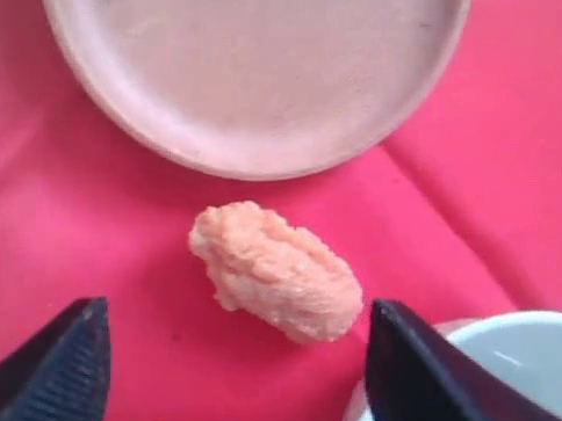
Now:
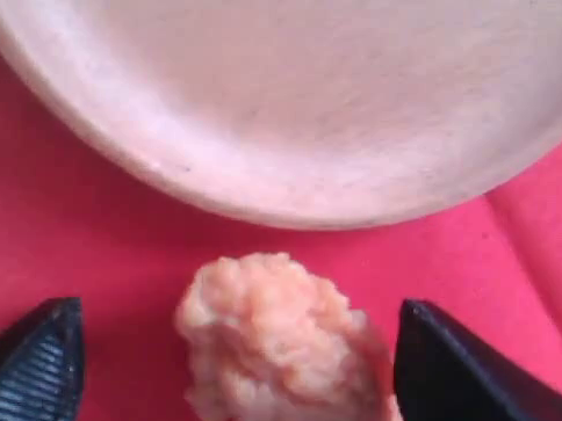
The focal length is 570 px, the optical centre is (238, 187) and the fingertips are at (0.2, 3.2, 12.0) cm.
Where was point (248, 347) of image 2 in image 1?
[227, 254]
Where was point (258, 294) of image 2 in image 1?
[225, 222]
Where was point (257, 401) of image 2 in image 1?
[241, 285]
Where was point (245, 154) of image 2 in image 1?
[230, 140]
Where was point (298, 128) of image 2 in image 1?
[258, 123]
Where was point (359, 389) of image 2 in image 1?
[302, 270]
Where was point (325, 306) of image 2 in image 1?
[272, 225]
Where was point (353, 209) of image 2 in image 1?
[294, 165]
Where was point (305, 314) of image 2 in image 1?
[258, 230]
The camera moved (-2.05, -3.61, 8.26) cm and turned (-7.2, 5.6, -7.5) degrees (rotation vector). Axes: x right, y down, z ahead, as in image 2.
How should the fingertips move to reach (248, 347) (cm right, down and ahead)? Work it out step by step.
Match in image 1: (227, 254)
Lens distortion: small
Without the rotation = (227, 254) rotated by (7.2, -5.6, 7.5) degrees = (167, 177)
Parallax in y = 177 - 347 = -170 px
Pixels from centre = 177 - 187 = -10 px
Depth = (focal length · move down - pixels from centre · move ahead) / parallax = (570 · (-3.61) - (-10) · 8.26) / (-170) = (-2057.7 - (-82.6)) / (-170) = -1975.1 / (-170) = 11.6 cm
Right of the camera = (x - centre x) · depth / focal length = (248 - 238) · 11.6 / 570 = 0.2 cm
Down from the camera = (y - centre y) · depth / focal length = (347 - 187) · 11.6 / 570 = 3.3 cm
From the fingertips = (right, down, depth) - fingertips = (0.2, 3.3, 11.6) - (0.2, 3.2, 12.0) = (0.0, 0.1, -0.4) cm
Between the fingers? yes
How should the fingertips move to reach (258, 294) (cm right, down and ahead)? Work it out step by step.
Match in image 1: (225, 222)
Lens distortion: small
Without the rotation = (225, 222) rotated by (7.2, -5.6, 7.5) degrees = (169, 145)
Parallax in y = 145 - 294 = -149 px
Pixels from centre = 145 - 187 = -42 px
Depth = (focal length · move down - pixels from centre · move ahead) / parallax = (570 · (-3.61) - (-42) · 8.26) / (-149) = (-2057.7 - (-346.92)) / (-149) = -1710.78 / (-149) = 11.5 cm
Right of the camera = (x - centre x) · depth / focal length = (258 - 238) · 11.5 / 570 = 0.4 cm
Down from the camera = (y - centre y) · depth / focal length = (294 - 187) · 11.5 / 570 = 2.2 cm
From the fingertips = (right, down, depth) - fingertips = (0.4, 2.2, 11.5) - (0.2, 3.2, 12.0) = (0.2, -1.0, -0.5) cm
Between the fingers? maybe
